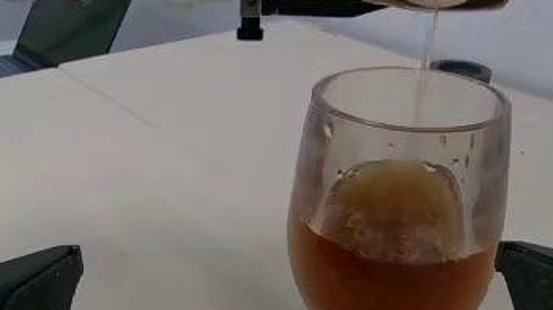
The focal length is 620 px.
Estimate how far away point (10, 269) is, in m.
0.083
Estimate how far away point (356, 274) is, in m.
0.190
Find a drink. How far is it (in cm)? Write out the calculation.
Location: (388, 276)
Edge pixels: (310, 307), (462, 217)
Size in the image = sqrt((462 - 310)^2 + (307 - 217)^2) = 177 px
Actual size: about 5.8 cm
Depth = focal length * actual size / size in the image = 620 * 5.8 / 177 = 20.3 cm
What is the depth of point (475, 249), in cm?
18.7
